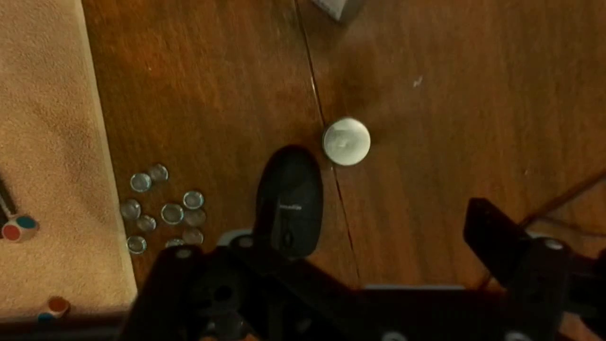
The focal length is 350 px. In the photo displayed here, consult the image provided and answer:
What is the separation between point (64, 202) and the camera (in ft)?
1.10

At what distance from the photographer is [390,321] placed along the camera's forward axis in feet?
0.24

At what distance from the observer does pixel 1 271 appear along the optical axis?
35.2 centimetres

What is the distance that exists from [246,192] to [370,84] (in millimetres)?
152

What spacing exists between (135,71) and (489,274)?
39.2cm

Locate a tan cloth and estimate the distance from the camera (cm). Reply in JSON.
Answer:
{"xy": [47, 119], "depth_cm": 31.9}

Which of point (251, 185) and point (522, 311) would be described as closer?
point (522, 311)

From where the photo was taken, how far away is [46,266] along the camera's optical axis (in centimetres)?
35.0

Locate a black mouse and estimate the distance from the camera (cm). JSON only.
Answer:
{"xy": [295, 189], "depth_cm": 30.1}

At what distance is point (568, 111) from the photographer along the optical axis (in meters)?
0.31

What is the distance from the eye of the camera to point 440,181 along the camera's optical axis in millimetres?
328

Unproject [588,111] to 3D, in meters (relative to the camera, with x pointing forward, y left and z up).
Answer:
(0.312, -0.253, 0.055)

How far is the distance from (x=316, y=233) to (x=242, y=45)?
18.1 centimetres

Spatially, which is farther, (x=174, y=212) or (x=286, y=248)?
(x=174, y=212)

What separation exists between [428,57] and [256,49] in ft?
0.50

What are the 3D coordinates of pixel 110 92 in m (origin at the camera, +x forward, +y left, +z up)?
(0.318, 0.178, 0.073)

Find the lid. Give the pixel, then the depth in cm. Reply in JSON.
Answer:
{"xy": [347, 141], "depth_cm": 31.0}

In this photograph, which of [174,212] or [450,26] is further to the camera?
[174,212]

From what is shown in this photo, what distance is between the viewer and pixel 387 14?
0.30 metres

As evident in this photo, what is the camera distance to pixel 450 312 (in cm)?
8.7
